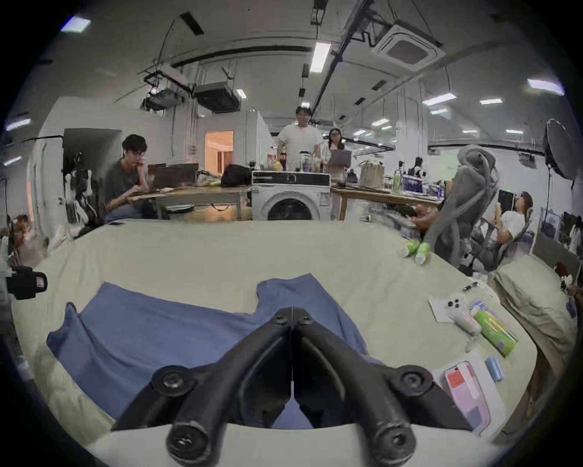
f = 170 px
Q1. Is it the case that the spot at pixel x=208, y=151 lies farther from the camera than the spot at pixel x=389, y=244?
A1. yes

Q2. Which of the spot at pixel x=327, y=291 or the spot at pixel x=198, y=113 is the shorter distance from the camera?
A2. The spot at pixel x=327, y=291 is nearer the lens.

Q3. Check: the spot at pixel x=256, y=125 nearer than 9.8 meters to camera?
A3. yes

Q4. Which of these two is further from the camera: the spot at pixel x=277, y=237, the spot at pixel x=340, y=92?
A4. The spot at pixel x=340, y=92 is further.

